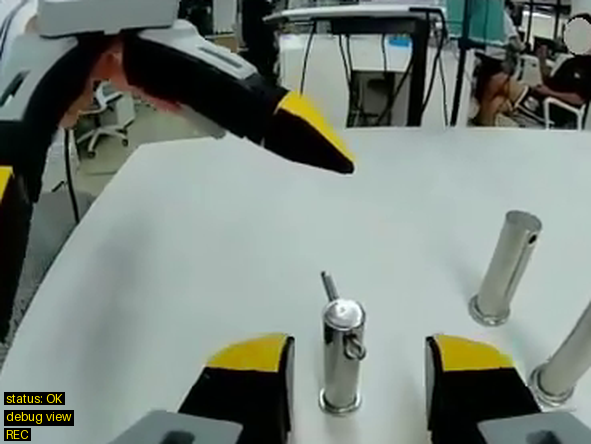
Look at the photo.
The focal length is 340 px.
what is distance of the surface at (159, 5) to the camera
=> The range from the camera to the surface at (159, 5) is 5.2 inches.
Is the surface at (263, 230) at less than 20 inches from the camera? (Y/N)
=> Y.
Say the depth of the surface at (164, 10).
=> The image puts the surface at (164, 10) at a depth of 5.3 inches.
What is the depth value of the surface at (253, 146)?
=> The surface at (253, 146) appears at a camera distance of 15.6 inches.
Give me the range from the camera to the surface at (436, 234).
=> The image puts the surface at (436, 234) at a depth of 9.3 inches.
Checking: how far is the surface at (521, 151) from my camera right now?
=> The depth of the surface at (521, 151) is 14.8 inches.
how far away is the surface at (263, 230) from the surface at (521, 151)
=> The surface at (263, 230) lies at a distance from the surface at (521, 151) of about 14.2 inches.
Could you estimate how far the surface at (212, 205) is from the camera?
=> From the look of it, the surface at (212, 205) is 11.2 inches from the camera.
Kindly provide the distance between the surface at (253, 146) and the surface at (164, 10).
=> The real-world distance between the surface at (253, 146) and the surface at (164, 10) is approximately 10.3 inches.
